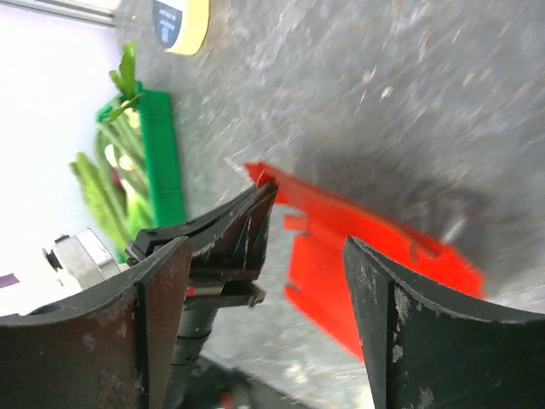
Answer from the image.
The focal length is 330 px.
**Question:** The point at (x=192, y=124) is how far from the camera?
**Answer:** Approximately 53.5 centimeters.

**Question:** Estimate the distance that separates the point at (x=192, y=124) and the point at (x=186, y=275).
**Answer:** Looks like 43.2 centimeters.

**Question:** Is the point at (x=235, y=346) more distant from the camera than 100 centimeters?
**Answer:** No.

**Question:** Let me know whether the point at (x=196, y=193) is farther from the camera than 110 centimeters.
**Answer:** No.

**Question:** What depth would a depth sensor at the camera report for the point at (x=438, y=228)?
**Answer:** 27.2 centimeters.

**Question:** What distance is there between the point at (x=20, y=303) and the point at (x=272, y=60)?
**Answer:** 66.5 centimeters or so.

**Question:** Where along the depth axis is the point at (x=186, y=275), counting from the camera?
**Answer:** Somewhere near 14.3 centimeters.

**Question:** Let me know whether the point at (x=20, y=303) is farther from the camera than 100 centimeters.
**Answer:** No.

